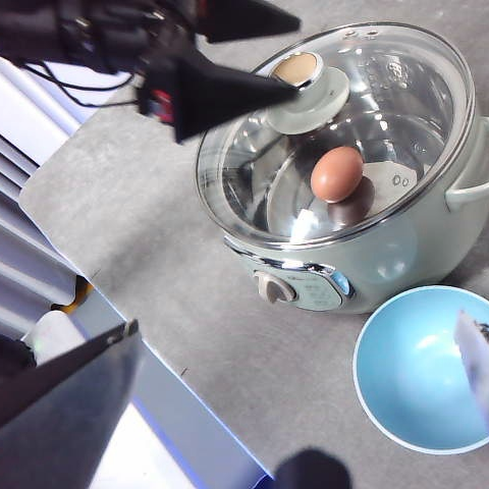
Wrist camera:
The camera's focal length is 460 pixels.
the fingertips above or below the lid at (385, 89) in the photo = below
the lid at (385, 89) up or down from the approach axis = up
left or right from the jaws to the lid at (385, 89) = right
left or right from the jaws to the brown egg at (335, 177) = right
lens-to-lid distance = 17 inches
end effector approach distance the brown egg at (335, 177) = 12 inches
